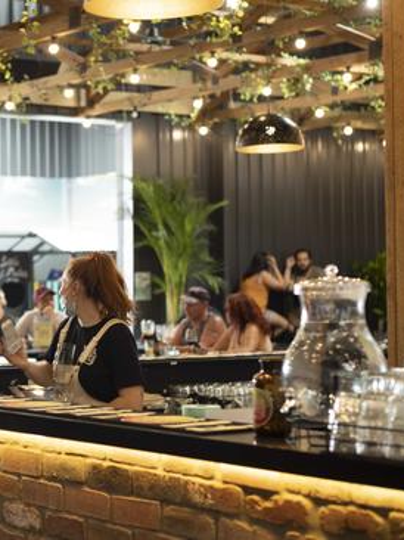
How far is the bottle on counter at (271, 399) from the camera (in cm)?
363.1
